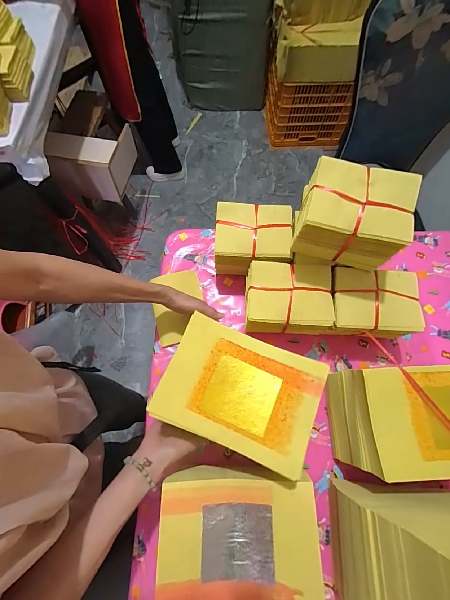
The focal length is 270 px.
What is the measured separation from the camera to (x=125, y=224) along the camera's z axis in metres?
1.636

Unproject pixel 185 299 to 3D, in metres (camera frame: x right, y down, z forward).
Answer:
(-0.078, 0.000, 0.535)

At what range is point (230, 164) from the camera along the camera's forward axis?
1.635 metres

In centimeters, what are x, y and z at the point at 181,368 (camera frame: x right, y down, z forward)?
(-6.7, 10.5, 41.6)

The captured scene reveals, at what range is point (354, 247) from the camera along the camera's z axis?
0.446 metres

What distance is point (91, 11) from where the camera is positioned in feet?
3.361

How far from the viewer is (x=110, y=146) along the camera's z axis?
113.2cm

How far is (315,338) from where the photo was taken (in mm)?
617

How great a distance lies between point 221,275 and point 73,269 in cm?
34.3

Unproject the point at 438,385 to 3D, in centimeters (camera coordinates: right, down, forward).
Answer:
(34.3, 13.7, 43.6)

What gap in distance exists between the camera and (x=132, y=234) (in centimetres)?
156.7

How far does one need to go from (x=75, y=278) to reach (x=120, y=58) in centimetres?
122.3

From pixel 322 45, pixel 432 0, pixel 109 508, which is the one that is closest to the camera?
pixel 109 508

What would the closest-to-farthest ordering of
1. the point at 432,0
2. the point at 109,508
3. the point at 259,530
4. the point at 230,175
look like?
the point at 109,508, the point at 259,530, the point at 432,0, the point at 230,175

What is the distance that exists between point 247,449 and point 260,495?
0.299ft

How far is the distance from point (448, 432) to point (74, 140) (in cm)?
153.9

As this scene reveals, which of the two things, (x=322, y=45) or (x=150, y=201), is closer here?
(x=322, y=45)

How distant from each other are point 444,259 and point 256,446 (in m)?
0.649

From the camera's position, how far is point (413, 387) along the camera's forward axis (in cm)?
43.6

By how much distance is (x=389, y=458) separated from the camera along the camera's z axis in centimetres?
40.0

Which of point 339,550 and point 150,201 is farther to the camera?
point 150,201

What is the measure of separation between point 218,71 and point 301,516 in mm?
2024

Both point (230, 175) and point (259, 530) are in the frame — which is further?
point (230, 175)
